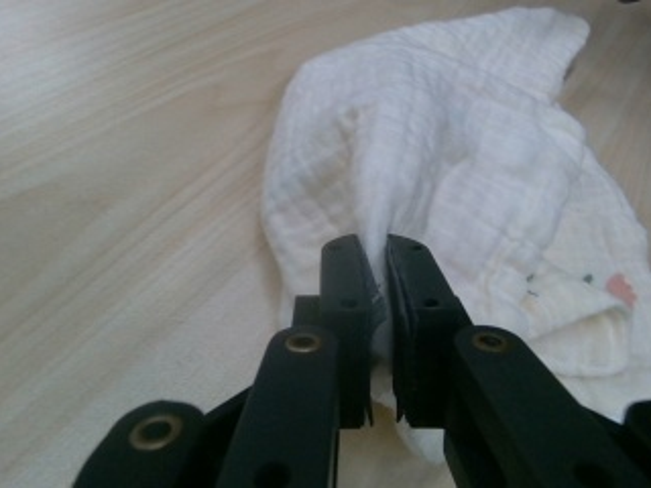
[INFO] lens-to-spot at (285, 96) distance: 7 inches
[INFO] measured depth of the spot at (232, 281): 6 inches
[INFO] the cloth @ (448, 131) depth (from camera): 6 inches
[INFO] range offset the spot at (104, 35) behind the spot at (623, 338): 2 inches
